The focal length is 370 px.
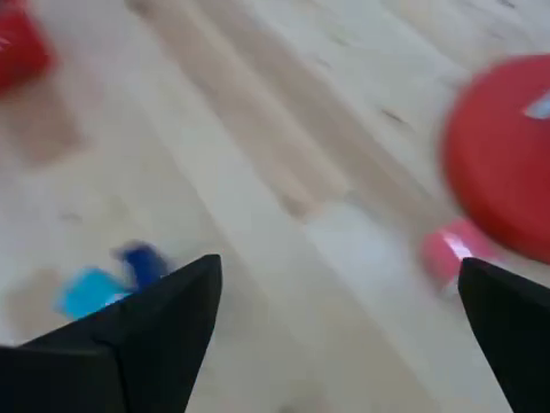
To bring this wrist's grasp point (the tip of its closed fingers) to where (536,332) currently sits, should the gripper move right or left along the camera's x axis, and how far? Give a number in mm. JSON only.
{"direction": "right", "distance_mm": 33}

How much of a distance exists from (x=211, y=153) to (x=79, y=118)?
4.57 inches

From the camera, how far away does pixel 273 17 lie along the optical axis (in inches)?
12.89

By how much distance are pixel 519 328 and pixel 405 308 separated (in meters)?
0.14

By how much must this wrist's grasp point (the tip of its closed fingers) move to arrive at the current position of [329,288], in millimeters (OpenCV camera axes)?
(12, 30, 113)

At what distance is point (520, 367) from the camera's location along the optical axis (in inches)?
3.01

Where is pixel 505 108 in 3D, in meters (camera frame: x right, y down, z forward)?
(0.148, -0.063, 0.227)

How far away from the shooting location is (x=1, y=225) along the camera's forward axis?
0.894 ft

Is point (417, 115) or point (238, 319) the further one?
point (417, 115)

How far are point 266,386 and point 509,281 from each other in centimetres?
15.6

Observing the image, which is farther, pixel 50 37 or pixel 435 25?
pixel 50 37

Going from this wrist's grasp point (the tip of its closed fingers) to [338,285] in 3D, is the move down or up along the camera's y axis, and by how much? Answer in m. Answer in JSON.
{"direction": "down", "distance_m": 0.028}

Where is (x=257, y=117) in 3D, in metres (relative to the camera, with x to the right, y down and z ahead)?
(-0.013, -0.067, 0.282)

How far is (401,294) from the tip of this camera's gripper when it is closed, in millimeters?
122

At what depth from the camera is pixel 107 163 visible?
0.930 feet

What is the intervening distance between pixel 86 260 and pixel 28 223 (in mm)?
57

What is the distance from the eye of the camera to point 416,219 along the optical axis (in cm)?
23.0

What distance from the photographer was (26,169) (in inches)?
11.48

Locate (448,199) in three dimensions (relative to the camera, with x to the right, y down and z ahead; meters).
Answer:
(0.113, -0.005, 0.233)

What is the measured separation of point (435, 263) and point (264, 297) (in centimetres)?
10.2

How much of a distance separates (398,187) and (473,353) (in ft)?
0.35

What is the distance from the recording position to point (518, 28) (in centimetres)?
28.5

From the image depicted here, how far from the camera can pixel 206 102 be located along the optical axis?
0.30 metres

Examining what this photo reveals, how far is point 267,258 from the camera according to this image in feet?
0.77

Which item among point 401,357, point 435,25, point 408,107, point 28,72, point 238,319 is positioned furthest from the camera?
point 28,72

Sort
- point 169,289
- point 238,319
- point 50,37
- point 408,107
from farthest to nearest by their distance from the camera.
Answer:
point 50,37
point 408,107
point 238,319
point 169,289
